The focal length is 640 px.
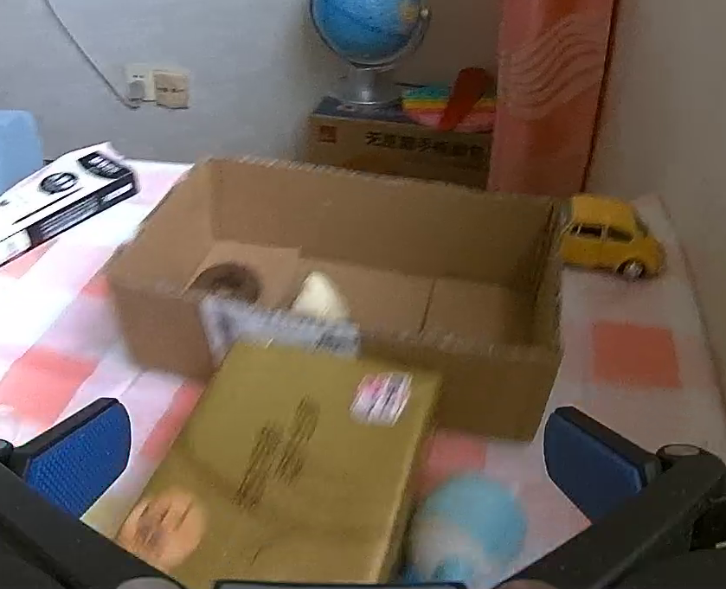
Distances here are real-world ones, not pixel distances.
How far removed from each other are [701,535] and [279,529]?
0.158 meters

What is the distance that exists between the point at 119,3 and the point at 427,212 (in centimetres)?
121.6

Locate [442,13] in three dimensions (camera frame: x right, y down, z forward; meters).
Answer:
(0.160, -0.549, 1.176)

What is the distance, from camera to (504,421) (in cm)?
30.2

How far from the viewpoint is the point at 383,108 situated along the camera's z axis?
44.17 inches

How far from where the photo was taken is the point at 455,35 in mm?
1197

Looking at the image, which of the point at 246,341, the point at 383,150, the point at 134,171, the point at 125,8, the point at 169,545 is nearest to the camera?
the point at 169,545

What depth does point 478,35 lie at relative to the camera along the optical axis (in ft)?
3.901

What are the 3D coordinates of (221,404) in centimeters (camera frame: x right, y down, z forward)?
(-5.7, 4.5, 25.4)

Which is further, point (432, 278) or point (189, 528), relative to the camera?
point (432, 278)

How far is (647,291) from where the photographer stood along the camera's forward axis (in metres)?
0.415

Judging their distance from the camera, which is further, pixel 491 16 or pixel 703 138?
pixel 491 16

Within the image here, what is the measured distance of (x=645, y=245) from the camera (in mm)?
417

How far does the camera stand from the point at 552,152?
0.874 meters

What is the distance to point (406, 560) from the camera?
0.242 meters

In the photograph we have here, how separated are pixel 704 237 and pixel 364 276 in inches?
9.60

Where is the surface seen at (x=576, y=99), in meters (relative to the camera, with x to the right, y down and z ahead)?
(0.296, -0.264, 0.826)

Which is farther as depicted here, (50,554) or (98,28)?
(98,28)

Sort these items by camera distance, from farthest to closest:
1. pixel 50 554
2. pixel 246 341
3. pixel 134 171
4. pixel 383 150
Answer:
pixel 383 150
pixel 134 171
pixel 246 341
pixel 50 554

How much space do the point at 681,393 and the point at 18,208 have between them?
0.489 metres

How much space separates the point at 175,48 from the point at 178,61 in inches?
1.33

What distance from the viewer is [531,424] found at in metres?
0.302

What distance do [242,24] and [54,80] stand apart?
21.32 inches
